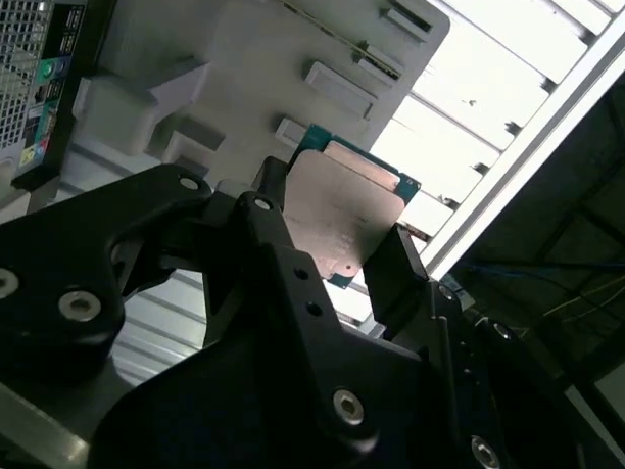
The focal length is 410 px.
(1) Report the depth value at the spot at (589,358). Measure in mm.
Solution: Approximately 1582 millimeters.
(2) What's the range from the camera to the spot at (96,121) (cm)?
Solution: Approximately 18.3 centimeters.
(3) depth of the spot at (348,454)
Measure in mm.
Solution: Approximately 55 millimeters.
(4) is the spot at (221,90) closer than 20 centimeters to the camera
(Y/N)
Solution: N.
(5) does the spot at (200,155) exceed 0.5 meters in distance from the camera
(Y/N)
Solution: N.
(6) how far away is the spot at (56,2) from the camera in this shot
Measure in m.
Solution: Approximately 0.240 meters.
